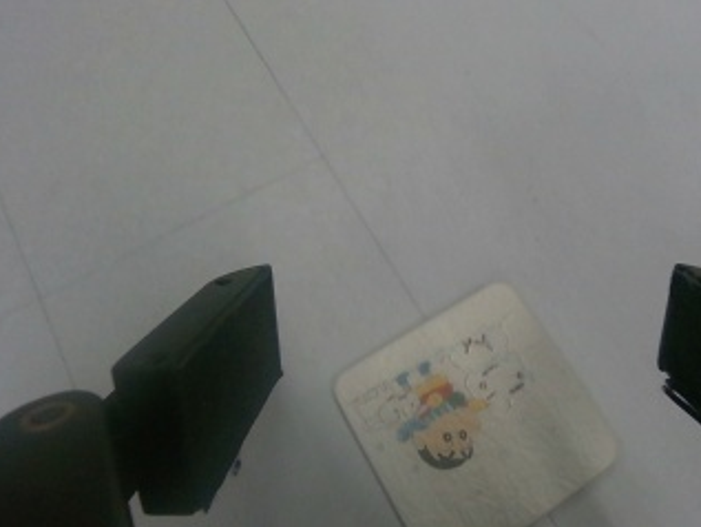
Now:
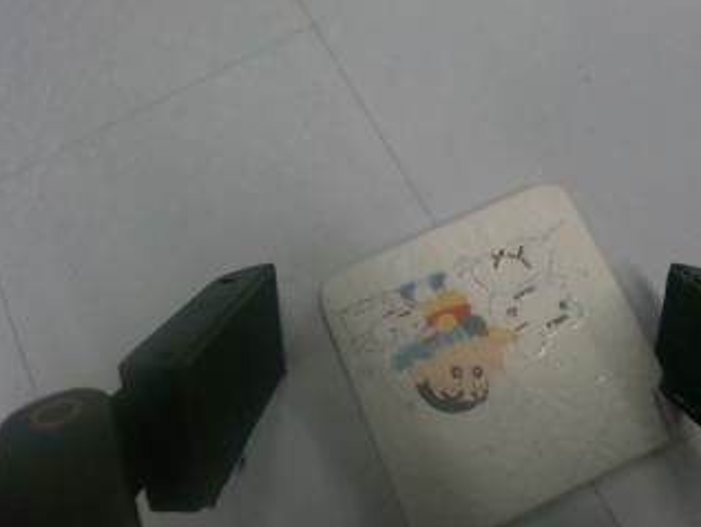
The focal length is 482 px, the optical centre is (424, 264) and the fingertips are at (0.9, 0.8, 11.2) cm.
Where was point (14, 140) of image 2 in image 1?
[79, 251]
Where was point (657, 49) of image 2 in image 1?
[587, 175]
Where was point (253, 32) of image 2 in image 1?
[274, 161]
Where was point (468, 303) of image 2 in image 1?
[450, 382]
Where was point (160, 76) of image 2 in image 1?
[200, 197]
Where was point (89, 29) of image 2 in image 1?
[141, 159]
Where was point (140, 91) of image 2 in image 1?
[184, 210]
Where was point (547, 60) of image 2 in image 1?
[504, 184]
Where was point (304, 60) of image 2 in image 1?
[316, 185]
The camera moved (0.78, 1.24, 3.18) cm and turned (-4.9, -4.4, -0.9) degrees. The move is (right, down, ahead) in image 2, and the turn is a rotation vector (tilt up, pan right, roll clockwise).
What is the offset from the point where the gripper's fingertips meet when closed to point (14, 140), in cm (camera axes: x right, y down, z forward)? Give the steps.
Match in image 1: (79, 251)
Lens distortion: small
With the camera's turn undone = (79, 251) rotated by (4.9, 4.4, 0.9) degrees = (131, 206)
Disparity in x = 131 - 14 = 117 px
Pixels from centre = 131 - 424 = -293 px
Depth = (focal length * move right - pixels from centre * move ahead) / disparity = (482 * 0.78 - (-293) * 3.18) / 117 = (375.96 - (-931.74)) / 117 = 1307.7 / 117 = 11.2 cm
Right of the camera ~ -9.7 cm
Down from the camera ~ -2.9 cm
From the fingertips = (right, down, depth) - fingertips = (-9.7, -2.9, 11.2) - (0.9, 0.8, 11.2) = (-10.6, -3.7, 0.0) cm
Is that point where the fingertips would close? no
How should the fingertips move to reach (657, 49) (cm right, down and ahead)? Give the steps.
Match in image 1: (587, 175)
Lens distortion: small
With the camera's turn undone = (587, 175) rotated by (4.9, 4.4, 0.9) degrees = (635, 131)
Disparity in y = 131 - 49 = 82 px
Pixels from centre = 131 - 264 = -133 px
Depth = (focal length * move down - pixels from centre * move ahead) / disparity = (482 * 1.24 - (-133) * 3.18) / 82 = (597.68 - (-422.94)) / 82 = 1020.62 / 82 = 12.4 cm
Right of the camera = (x - centre x) * depth / focal length = (657 - 424) * 12.4 / 482 = 6.0 cm
Down from the camera = (y - centre y) * depth / focal length = (49 - 264) * 12.4 / 482 = -5.5 cm
From the fingertips = (right, down, depth) - fingertips = (6.0, -5.5, 12.4) - (0.9, 0.8, 11.2) = (5.1, -6.3, 1.2) cm
Is that point where the fingertips would close? no
